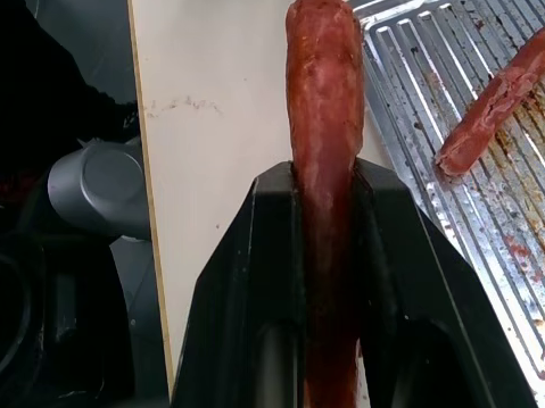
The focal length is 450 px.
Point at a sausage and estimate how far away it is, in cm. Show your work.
Location: (512, 84)
Opposite edges: (486, 87), (514, 109)
Span in the image = √((514 − 486)² + (109 − 87)²) = 36 px
Actual span ≈ 1.6 cm
Depth = focal length × actual span / span in the image = 450 × 1.6 / 36 = 20.0 cm
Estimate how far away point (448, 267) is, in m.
0.063
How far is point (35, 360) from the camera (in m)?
0.295
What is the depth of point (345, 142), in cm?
8.6
